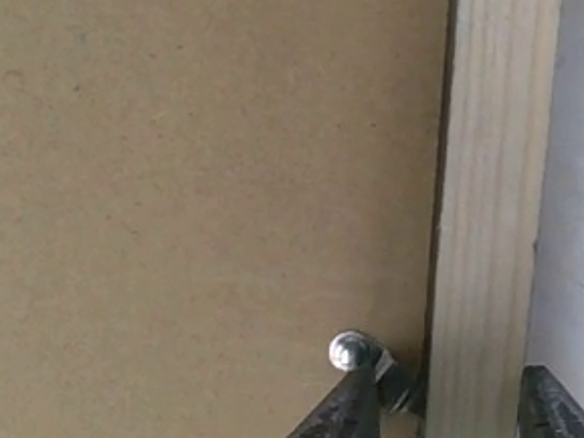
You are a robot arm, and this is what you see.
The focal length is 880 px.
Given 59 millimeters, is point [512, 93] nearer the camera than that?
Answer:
nope
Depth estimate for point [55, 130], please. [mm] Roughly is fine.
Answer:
~159 millimeters
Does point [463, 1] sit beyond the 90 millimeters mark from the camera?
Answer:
yep
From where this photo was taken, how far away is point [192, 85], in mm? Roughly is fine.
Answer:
~153 millimeters
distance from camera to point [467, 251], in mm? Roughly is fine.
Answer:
~146 millimeters
